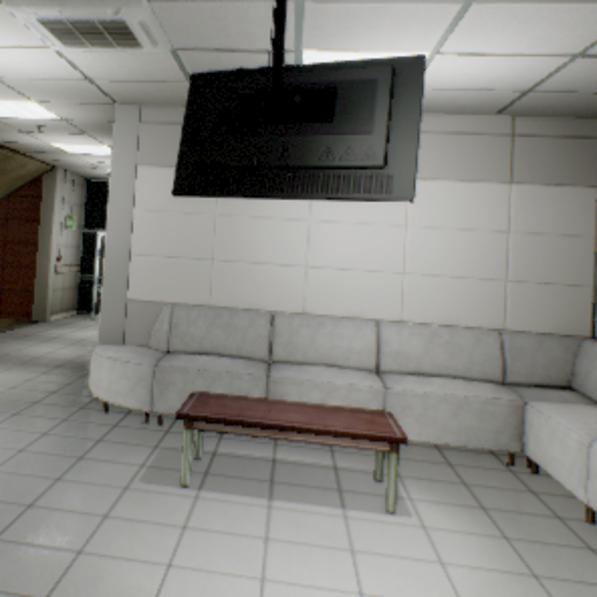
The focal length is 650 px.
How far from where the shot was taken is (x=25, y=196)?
12803 millimetres

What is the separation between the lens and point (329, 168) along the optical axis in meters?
3.75

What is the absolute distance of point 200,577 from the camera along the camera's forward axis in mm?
3514

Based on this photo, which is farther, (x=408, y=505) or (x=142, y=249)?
(x=142, y=249)

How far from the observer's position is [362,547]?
417 centimetres

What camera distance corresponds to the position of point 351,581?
3.73 meters

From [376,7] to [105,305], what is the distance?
440 centimetres

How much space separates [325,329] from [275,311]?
576 millimetres

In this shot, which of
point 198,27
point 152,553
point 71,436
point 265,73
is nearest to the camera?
point 152,553

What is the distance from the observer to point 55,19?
406cm

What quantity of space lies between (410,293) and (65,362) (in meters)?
4.91

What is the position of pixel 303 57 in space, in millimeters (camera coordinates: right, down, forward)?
(25, -1932, 5035)

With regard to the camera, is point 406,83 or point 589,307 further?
point 589,307

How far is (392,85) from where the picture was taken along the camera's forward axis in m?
3.71

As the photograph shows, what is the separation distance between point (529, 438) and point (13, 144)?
28.2ft

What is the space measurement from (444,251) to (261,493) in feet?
11.1

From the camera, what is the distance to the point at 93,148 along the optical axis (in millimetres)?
10084

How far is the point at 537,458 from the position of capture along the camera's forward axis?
590 cm

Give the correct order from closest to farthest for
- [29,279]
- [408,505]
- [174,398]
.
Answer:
[408,505] < [174,398] < [29,279]

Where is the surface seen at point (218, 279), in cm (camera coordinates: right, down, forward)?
(-90, -23, 699)

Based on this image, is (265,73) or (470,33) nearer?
(265,73)

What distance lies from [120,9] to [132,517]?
10.7ft

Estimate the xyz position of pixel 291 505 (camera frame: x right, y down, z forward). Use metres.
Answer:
(-0.09, 1.39, 4.68)
